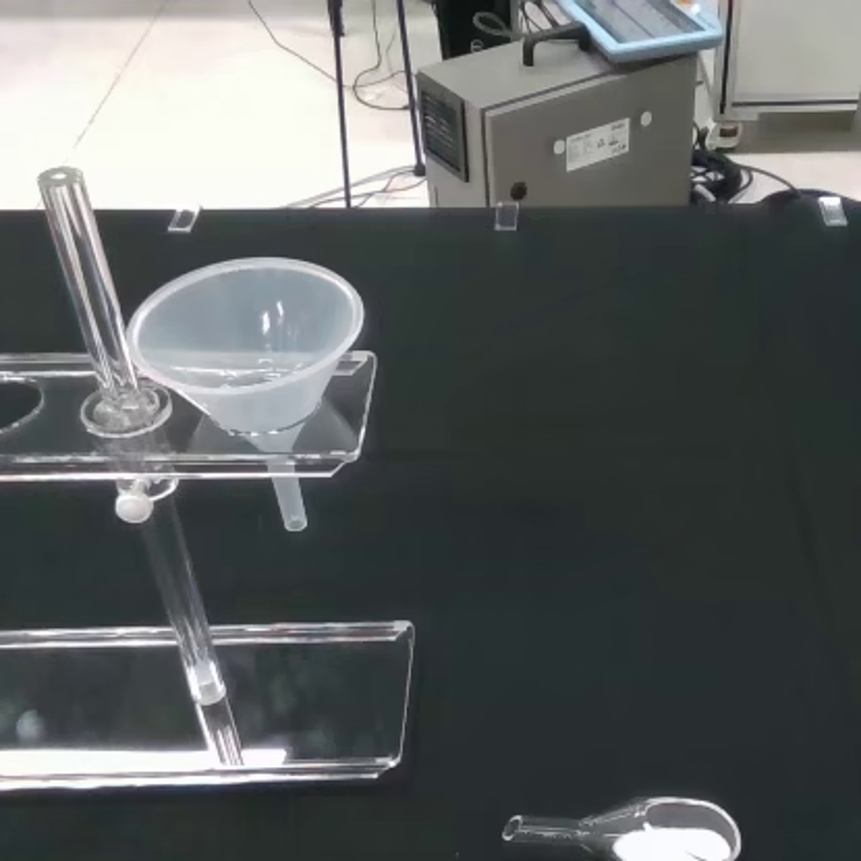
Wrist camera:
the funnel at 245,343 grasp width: 7.7 centimeters.
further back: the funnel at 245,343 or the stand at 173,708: The stand.
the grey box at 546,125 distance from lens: 169.8 centimeters.
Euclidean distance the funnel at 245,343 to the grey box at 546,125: 125.5 centimeters.
